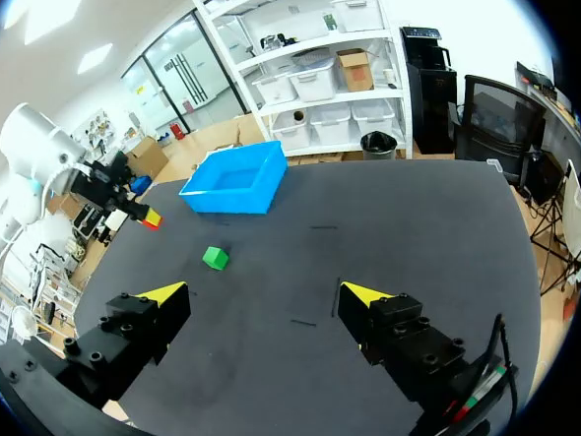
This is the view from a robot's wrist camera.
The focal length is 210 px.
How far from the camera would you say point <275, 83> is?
1.25 meters, roughly.
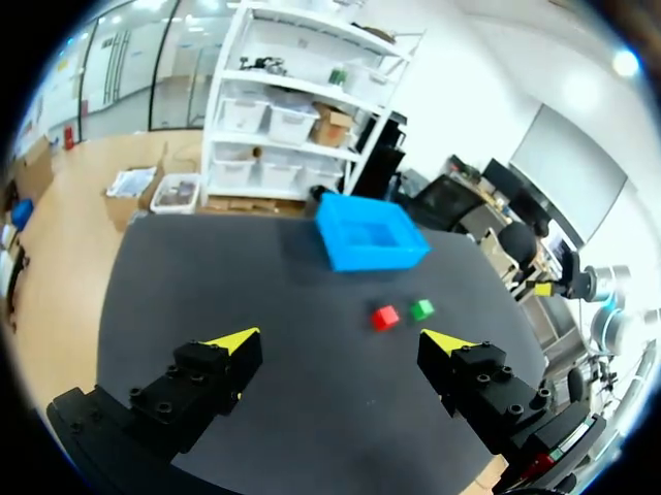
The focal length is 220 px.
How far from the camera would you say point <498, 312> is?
0.55 meters, roughly.
